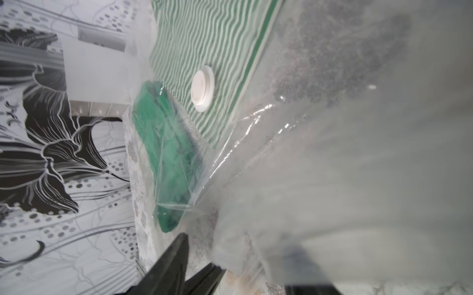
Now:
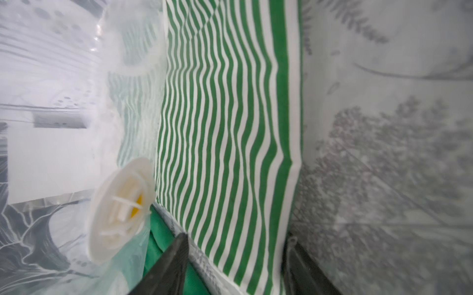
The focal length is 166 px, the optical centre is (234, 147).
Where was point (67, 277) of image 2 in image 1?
[105, 175]
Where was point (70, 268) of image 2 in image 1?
[107, 168]
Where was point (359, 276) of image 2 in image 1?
[308, 82]
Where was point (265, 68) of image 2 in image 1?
out of view
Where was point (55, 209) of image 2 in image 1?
[95, 121]
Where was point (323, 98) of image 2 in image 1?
out of view
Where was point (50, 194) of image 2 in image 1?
[96, 99]
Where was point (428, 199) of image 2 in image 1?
[348, 21]
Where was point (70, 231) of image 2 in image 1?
[107, 141]
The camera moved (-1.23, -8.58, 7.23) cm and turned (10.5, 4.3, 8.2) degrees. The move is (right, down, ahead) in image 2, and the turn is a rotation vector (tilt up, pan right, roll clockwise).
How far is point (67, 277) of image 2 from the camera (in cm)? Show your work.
Match in image 1: (105, 175)
Lens distortion: small, but non-square pixels can throw off triangulation
Depth by eye ≈ 51.9 cm
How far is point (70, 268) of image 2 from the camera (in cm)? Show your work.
Match in image 1: (107, 168)
Lens distortion: small, but non-square pixels can throw off triangulation
Depth by eye ≈ 52.9 cm
